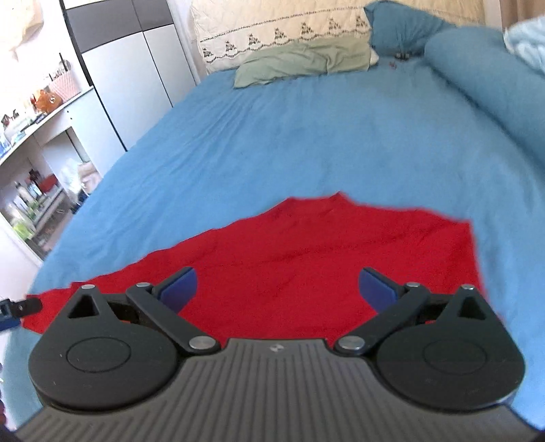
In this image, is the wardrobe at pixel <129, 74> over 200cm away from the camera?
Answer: no
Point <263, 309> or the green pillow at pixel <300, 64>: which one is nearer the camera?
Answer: Point <263, 309> is closer to the camera.
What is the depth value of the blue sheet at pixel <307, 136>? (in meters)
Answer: The blue sheet at pixel <307, 136> sits about 0.634m away.
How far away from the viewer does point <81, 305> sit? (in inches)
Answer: Approximately 2.7in.
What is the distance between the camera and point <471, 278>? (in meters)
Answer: The depth is 0.253m.
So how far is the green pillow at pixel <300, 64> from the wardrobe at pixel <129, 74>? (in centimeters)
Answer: I get 86.8cm.
